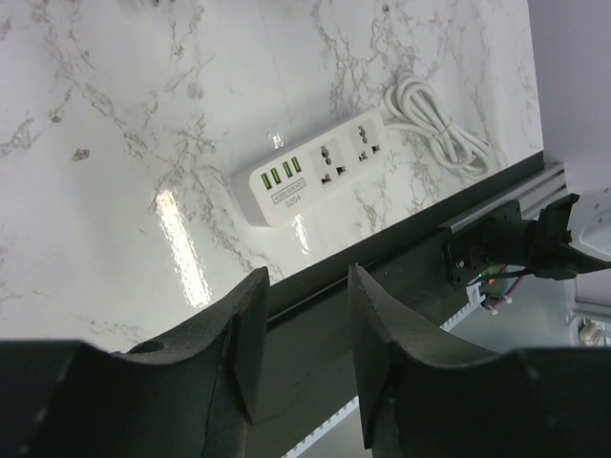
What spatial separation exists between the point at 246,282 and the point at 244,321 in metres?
0.03

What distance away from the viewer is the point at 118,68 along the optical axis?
0.25 meters

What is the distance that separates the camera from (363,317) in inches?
4.39

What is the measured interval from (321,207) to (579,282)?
66.2 centimetres

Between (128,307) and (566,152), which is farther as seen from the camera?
(566,152)

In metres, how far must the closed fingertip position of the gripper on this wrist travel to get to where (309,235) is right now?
0.20

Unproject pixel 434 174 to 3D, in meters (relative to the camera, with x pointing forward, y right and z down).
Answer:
(0.462, 0.153, -0.069)

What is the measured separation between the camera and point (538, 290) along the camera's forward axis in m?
0.65

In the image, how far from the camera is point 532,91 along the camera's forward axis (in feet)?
2.02

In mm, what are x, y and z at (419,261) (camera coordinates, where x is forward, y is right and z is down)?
(446, 129, 38)

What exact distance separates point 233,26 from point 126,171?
0.478 feet

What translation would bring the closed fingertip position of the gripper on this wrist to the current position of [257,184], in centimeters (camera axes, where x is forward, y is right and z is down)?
(13.4, -3.9, -5.3)

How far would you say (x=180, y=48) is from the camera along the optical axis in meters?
0.28

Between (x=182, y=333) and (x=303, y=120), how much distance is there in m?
0.29

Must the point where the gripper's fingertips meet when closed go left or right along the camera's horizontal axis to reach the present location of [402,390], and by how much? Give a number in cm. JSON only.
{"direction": "right", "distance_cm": 1.8}

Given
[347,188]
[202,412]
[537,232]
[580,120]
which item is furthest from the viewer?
[580,120]

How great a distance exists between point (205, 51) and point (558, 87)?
65.4 centimetres

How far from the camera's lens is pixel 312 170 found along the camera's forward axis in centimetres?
31.3

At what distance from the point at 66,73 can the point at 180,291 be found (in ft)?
0.53

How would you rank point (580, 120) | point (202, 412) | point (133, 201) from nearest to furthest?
point (202, 412) < point (133, 201) < point (580, 120)

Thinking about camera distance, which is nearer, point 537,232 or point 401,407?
point 401,407

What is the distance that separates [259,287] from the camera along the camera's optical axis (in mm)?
124

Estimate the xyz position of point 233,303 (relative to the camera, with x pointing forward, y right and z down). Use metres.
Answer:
(0.105, -0.022, 0.021)

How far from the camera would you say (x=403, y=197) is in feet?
1.41

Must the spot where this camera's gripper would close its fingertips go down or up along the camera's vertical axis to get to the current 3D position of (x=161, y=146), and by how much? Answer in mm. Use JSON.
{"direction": "up", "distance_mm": 79}

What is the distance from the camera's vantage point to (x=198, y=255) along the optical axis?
0.29 metres

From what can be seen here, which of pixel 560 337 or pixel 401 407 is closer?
pixel 401 407
